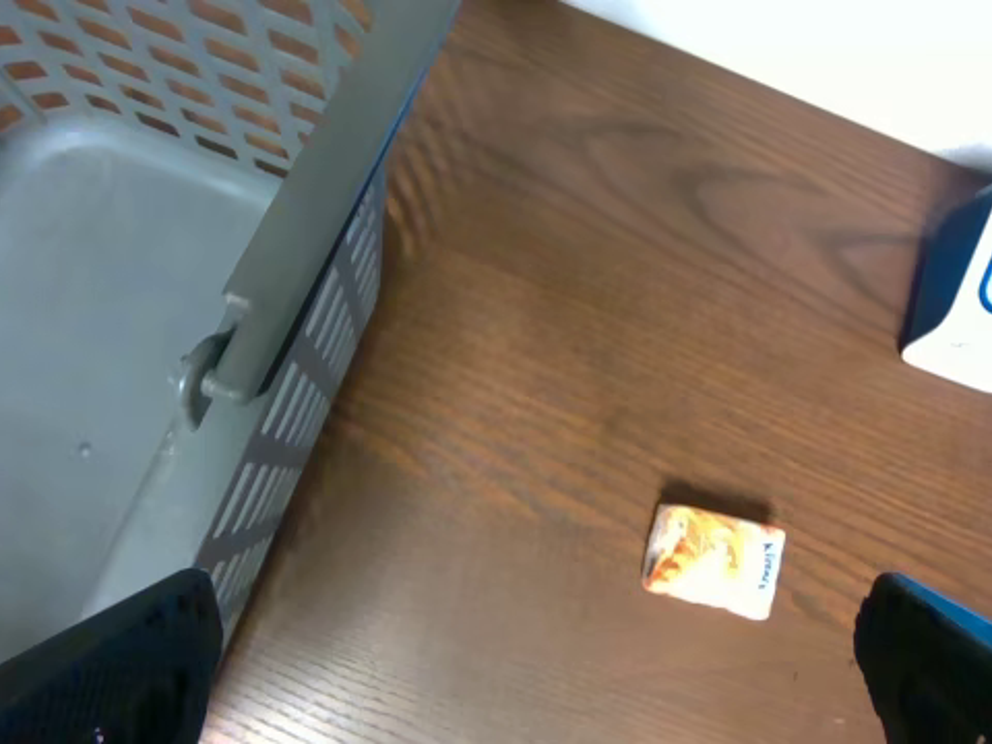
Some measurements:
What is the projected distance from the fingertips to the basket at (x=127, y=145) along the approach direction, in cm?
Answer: 36 centimetres
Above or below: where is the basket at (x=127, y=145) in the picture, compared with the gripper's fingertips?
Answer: above
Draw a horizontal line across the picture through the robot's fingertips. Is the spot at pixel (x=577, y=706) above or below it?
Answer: below
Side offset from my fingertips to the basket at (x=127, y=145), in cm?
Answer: left by 25 centimetres
